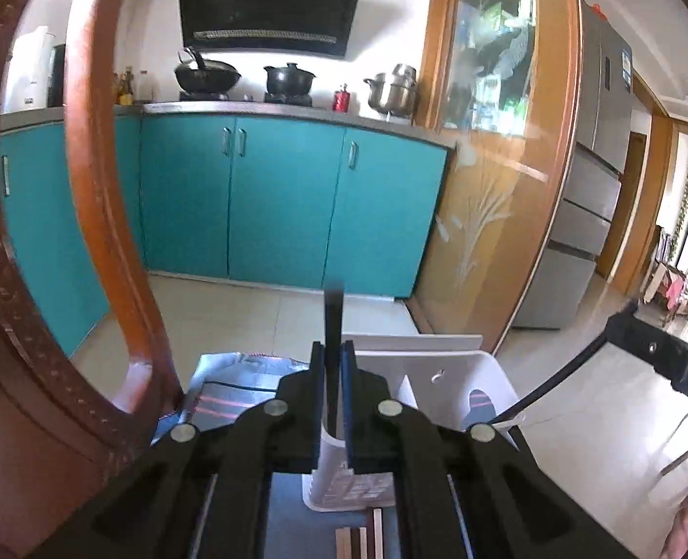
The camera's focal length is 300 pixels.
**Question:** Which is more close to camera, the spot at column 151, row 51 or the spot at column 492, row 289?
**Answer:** the spot at column 492, row 289

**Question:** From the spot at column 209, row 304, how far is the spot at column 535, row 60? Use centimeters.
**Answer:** approximately 146.9 cm

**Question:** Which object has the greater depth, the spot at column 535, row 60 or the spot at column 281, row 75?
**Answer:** the spot at column 281, row 75

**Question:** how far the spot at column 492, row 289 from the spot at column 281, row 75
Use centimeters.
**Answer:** approximately 119.2 cm

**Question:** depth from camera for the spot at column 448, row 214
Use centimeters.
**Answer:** approximately 115.3 cm

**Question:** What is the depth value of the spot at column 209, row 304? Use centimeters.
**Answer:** approximately 114.0 cm

